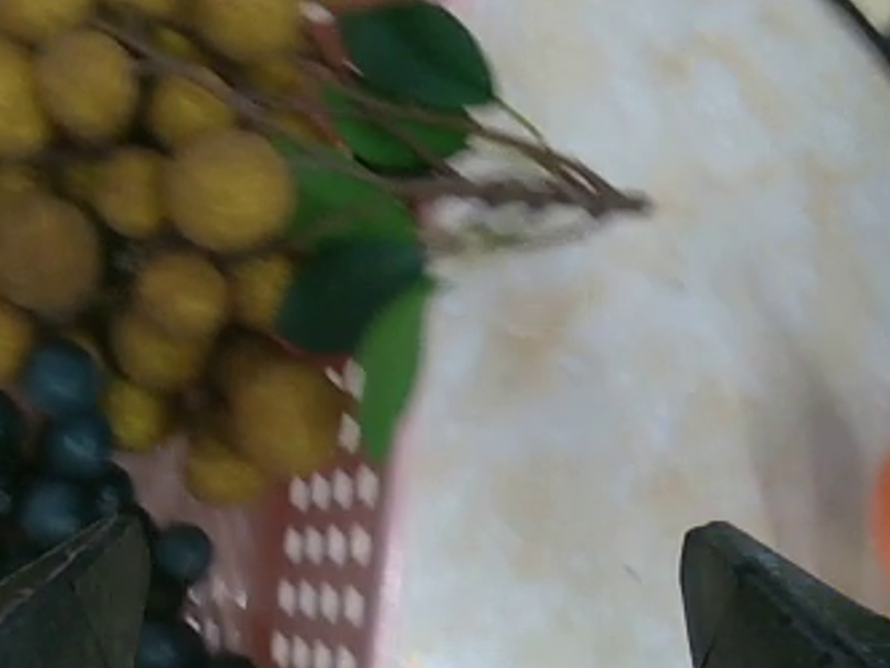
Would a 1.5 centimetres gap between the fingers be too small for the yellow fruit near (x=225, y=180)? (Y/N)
Y
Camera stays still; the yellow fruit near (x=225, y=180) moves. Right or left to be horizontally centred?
right
